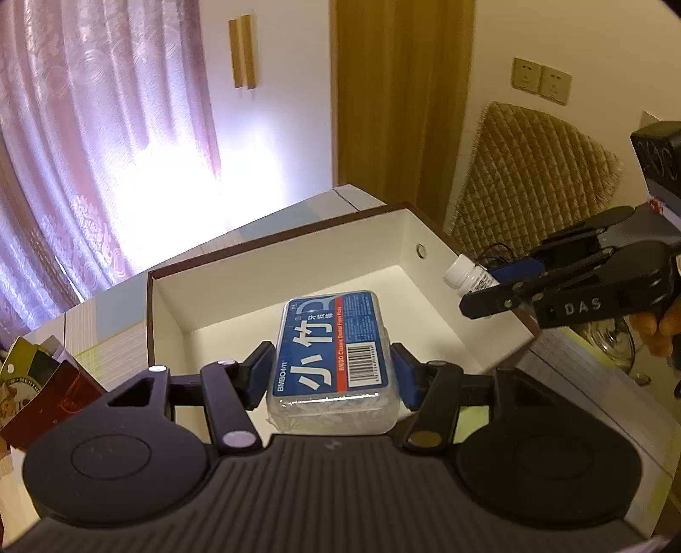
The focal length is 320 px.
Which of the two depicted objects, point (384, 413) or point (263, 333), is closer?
point (384, 413)

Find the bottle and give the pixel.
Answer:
[466, 275]

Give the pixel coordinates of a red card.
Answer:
[51,404]

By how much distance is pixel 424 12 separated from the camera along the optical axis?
0.52 metres

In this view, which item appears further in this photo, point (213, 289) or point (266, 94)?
point (266, 94)

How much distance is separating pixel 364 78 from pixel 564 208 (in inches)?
23.02

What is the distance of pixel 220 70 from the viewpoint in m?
0.87

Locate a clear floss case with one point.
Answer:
[332,353]

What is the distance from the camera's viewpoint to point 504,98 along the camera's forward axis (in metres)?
0.70

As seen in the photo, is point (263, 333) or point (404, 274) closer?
point (263, 333)

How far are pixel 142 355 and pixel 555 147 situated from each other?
954 mm

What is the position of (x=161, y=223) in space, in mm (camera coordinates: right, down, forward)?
(-785, -217, 1285)

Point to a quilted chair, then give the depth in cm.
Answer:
(532,179), 69.1 cm

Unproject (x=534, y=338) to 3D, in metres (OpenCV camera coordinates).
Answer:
(0.191, 0.064, 0.251)

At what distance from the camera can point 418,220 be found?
39.8 centimetres

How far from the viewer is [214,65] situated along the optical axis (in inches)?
35.02

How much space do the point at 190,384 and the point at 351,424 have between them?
0.207 feet

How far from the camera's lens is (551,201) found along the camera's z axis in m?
0.67

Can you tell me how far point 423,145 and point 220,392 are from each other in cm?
84.8

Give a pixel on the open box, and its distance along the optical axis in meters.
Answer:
(170, 306), 0.354 meters

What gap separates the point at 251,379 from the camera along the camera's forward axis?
105 millimetres

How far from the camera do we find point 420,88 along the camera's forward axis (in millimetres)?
657
